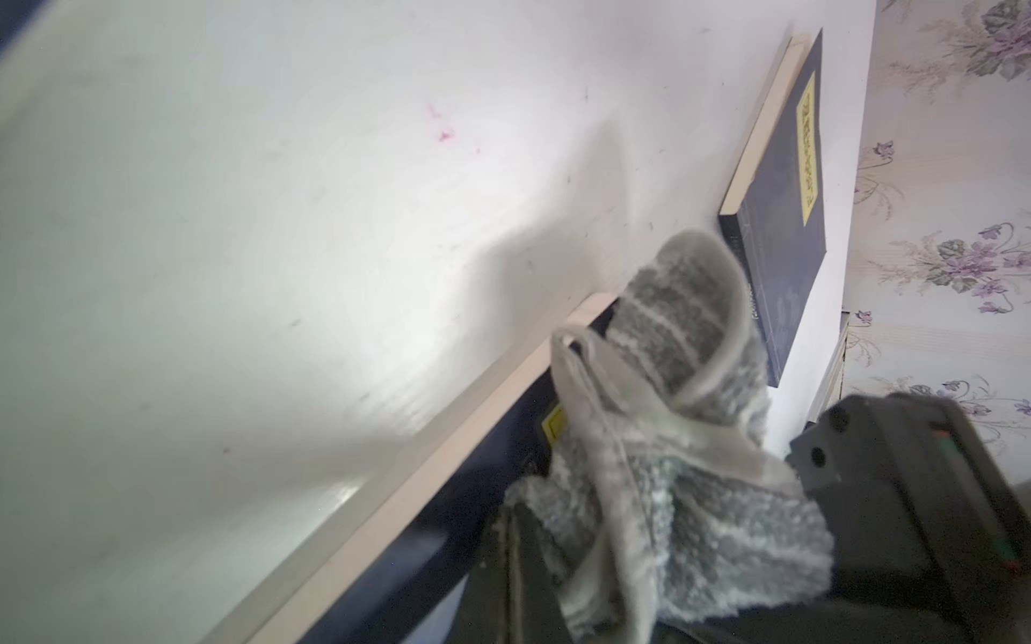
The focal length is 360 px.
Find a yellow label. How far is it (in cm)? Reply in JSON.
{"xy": [807, 105], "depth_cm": 23.9}
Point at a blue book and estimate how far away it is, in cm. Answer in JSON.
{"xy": [771, 213], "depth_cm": 22.0}
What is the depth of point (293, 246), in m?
0.067
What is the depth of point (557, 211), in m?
0.109
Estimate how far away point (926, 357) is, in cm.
54.2
